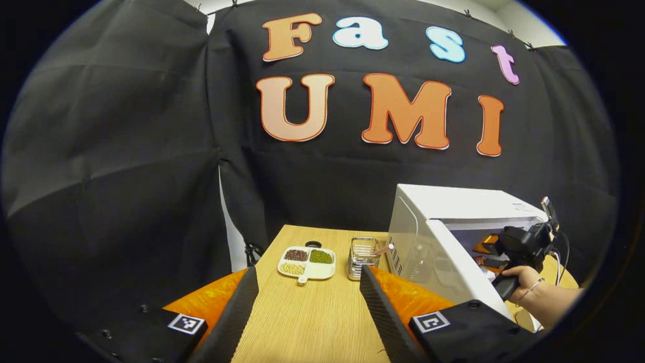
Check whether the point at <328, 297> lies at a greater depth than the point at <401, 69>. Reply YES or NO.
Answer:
NO
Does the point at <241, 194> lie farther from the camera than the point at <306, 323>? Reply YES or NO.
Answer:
YES
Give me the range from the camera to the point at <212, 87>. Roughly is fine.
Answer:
78 cm
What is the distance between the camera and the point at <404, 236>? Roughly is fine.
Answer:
46 cm
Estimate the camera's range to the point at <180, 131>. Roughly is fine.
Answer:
64 cm
